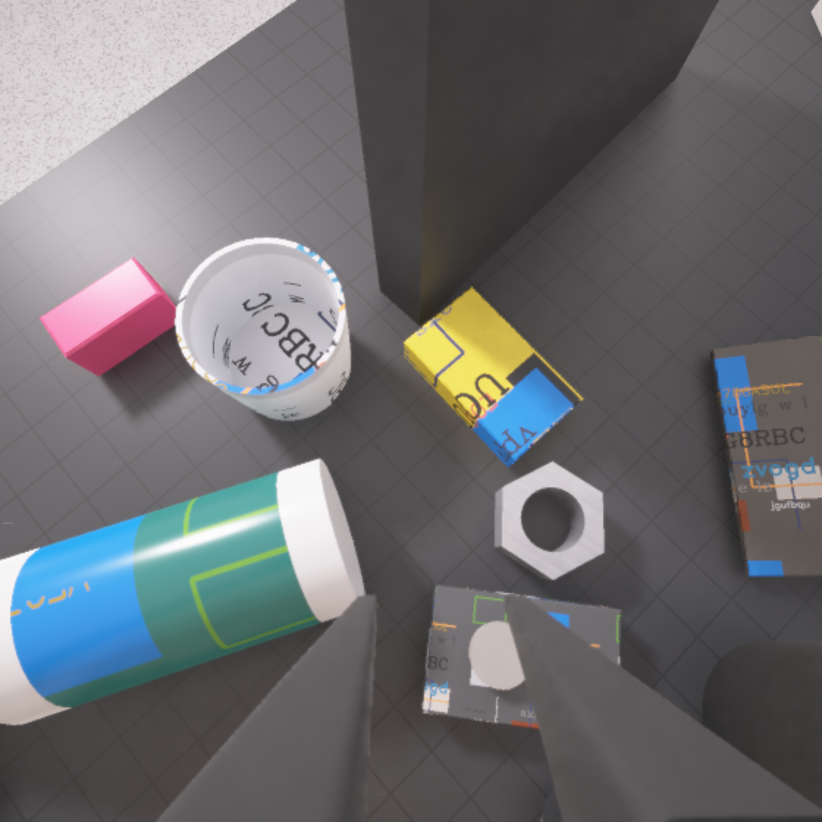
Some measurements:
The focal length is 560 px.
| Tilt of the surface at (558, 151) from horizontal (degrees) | 90 |
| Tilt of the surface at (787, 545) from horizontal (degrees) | 20 |
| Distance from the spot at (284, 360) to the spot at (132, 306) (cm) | 6.4 |
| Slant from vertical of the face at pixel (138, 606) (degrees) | 81 |
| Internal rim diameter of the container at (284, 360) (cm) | 5.7 |
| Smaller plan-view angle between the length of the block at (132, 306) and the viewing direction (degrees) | 52 |
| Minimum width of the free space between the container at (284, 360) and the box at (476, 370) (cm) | 2.3 |
